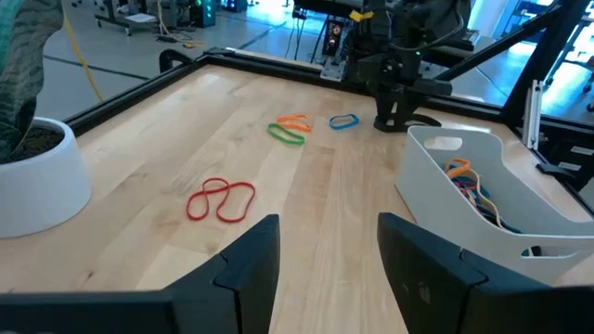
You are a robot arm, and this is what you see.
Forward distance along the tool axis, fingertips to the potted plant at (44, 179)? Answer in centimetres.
14.0 centimetres
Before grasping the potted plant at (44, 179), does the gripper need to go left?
yes
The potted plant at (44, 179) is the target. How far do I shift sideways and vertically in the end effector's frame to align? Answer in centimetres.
left: 23.0 centimetres, down: 3.9 centimetres
